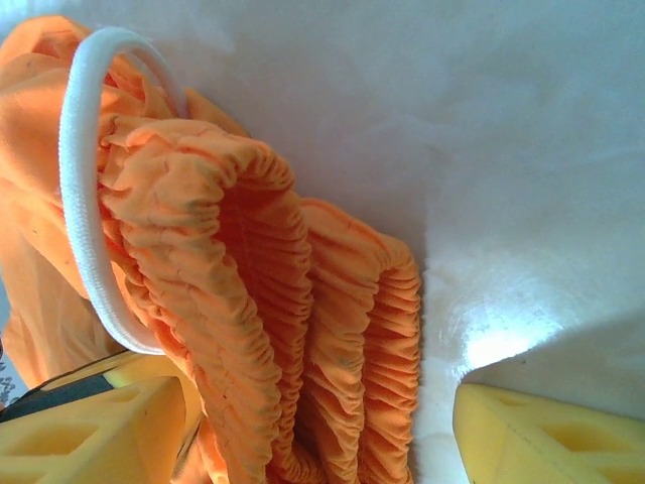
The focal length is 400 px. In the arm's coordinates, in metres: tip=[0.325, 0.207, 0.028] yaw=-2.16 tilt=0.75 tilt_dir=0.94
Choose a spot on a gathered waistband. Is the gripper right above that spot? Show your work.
Gathered waistband: at (303, 334)
Spot straight below the gripper: (325, 396)
Offset right in the image: about 0.000 m
Offset up in the image: about 0.022 m
Image right, in the arm's axes = (cos(yaw), sin(yaw)) = (cos(-2.16), sin(-2.16)) = (-0.556, -0.831)
Image up, in the arm's axes = (-sin(yaw), cos(yaw)) = (0.831, -0.556)
Move = offset right * image right + offset up * image up = 0.000 * (-0.556, -0.831) + 0.022 * (0.831, -0.556) = (0.018, -0.012) m
New position = tip + move = (0.325, 0.207) + (0.018, -0.012) = (0.343, 0.195) m
Length of the move = sqrt(0.018^2 + (-0.012)^2) = 0.022 m
Lined up (within 0.02 m)? 0.022 >= 0.02, so no
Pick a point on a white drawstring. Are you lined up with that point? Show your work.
White drawstring: at (76, 202)
Spot straight below the gripper: (325, 396)
Offset right in the image: about -0.031 m
Offset up in the image: about 0.049 m
Image right, in the arm's axes = (cos(yaw), sin(yaw)) = (cos(-2.16), sin(-2.16)) = (-0.556, -0.831)
Image up, in the arm's axes = (-sin(yaw), cos(yaw)) = (0.831, -0.556)
Move = offset right * image right + offset up * image up = -0.031 * (-0.556, -0.831) + 0.049 * (0.831, -0.556) = (0.058, -0.001) m
New position = tip + move = (0.325, 0.207) + (0.058, -0.001) = (0.383, 0.206) m
Length of the move = sqrt(0.058^2 + (-0.001)^2) = 0.058 m
Lined up (within 0.02 m)? 0.058 >= 0.02, so no
